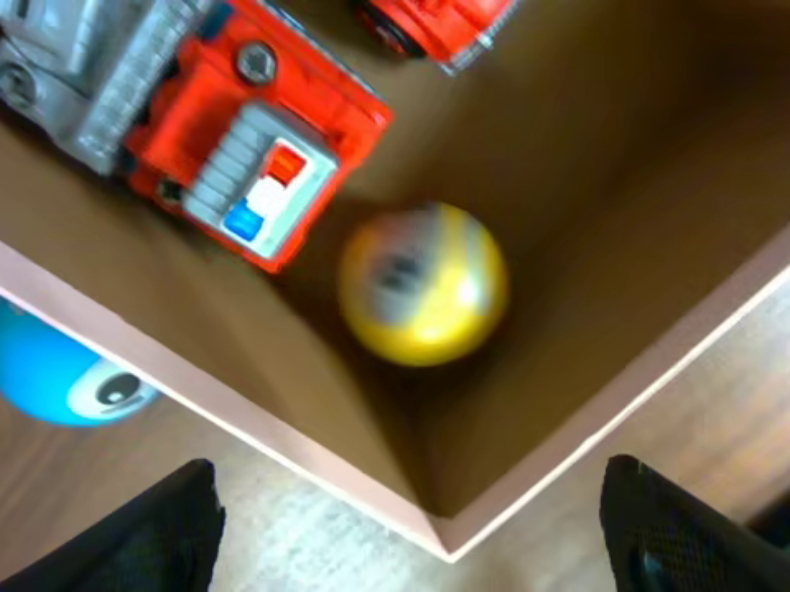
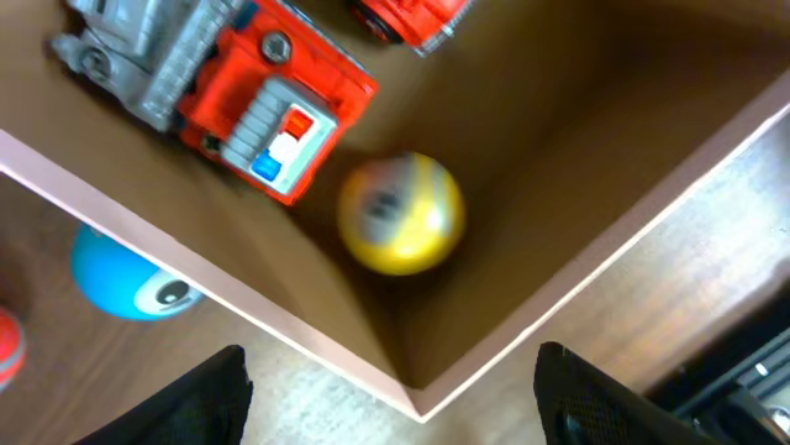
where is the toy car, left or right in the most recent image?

left

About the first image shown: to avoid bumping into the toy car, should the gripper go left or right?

right

